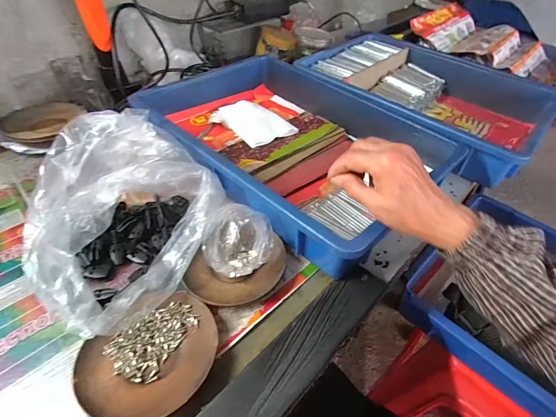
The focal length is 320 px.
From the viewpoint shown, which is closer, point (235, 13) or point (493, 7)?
point (235, 13)

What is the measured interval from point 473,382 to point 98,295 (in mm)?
484

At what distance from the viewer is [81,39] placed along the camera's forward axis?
565 mm

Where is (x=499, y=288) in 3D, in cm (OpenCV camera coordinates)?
(18.4, 6.6, 24.7)

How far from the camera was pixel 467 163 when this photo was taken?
18.66 inches

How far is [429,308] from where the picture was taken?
39.8cm

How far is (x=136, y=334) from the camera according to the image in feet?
1.02

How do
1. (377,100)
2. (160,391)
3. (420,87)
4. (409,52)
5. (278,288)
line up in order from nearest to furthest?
(160,391) < (278,288) < (377,100) < (420,87) < (409,52)

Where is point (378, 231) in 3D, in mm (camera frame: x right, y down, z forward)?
(99, 22, 299)

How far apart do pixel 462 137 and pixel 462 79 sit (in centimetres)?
32.3

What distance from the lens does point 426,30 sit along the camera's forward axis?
711 millimetres

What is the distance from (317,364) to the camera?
292 millimetres

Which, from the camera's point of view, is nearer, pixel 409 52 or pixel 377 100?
pixel 377 100

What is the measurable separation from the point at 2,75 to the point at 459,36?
3.072ft

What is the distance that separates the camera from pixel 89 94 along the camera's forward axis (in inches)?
21.67

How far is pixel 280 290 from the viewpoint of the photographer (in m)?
0.35

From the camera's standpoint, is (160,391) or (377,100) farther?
(377,100)

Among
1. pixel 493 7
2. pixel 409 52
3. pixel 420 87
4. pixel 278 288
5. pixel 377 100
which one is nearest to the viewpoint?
pixel 278 288

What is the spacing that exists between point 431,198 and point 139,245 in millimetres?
320

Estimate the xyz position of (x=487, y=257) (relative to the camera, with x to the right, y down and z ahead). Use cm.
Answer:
(17.5, 4.1, 24.8)

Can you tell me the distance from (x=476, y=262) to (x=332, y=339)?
151 millimetres

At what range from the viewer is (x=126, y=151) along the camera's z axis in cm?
38.6

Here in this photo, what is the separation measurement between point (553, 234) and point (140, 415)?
2.017 ft
